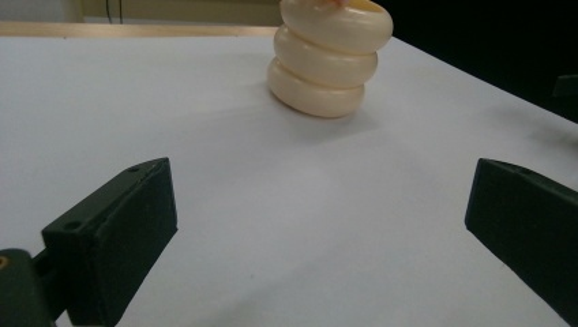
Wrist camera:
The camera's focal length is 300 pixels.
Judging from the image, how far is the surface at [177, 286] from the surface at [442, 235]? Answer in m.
approx. 0.173 m
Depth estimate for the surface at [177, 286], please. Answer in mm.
approx. 137 mm
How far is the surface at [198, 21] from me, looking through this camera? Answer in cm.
approx. 150.6 cm
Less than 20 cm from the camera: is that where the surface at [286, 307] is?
yes
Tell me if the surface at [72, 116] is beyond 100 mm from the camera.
yes
